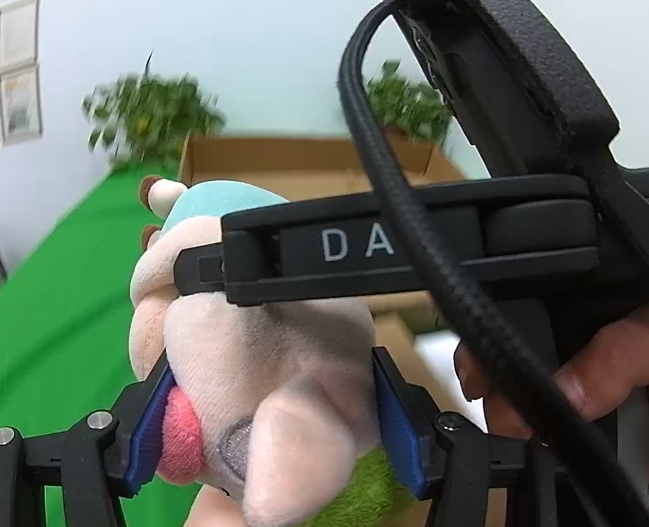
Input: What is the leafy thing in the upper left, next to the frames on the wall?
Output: A green plant
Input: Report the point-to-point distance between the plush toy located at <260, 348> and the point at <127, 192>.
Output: 83.1 centimetres
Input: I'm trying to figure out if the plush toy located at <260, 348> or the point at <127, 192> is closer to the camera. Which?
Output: The plush toy located at <260, 348>
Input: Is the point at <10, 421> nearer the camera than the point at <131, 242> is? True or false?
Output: True
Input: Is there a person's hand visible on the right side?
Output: Yes, part of one
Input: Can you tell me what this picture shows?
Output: A black gripper with blue-padded jaws is around a pale pink plush toy, with a green-covered table, a cardboard box and leafy plants behind it and part of a hand at the right.
